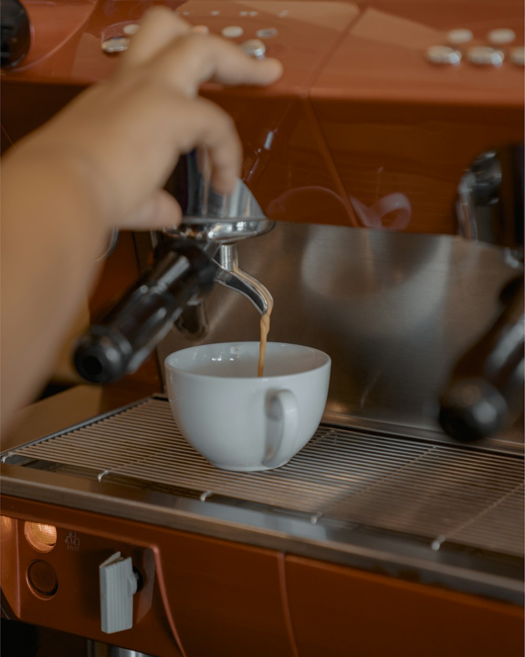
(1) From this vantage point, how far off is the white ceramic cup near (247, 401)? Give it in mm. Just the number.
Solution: 669
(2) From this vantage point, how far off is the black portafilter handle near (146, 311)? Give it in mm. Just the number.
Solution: 609
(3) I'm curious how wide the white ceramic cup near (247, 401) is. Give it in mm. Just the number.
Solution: 87
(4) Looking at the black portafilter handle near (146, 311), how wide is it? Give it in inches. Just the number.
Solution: 1.1
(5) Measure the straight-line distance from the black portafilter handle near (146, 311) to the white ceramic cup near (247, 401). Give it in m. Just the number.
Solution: 0.092
